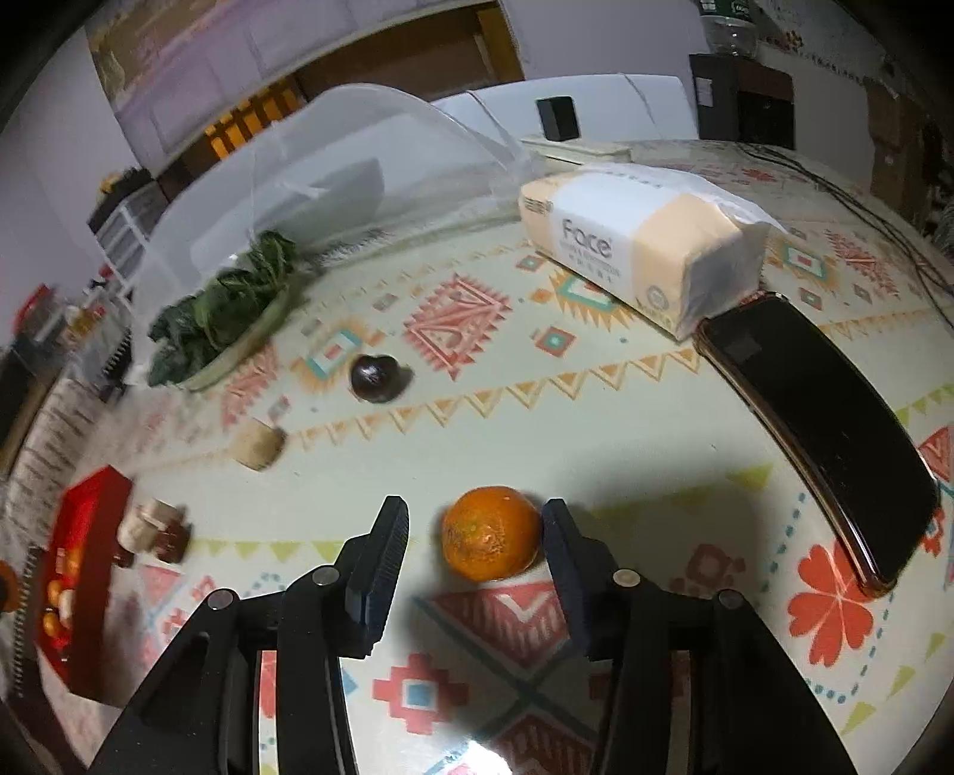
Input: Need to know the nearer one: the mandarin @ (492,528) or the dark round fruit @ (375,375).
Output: the mandarin
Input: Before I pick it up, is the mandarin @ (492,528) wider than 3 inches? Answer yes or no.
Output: no
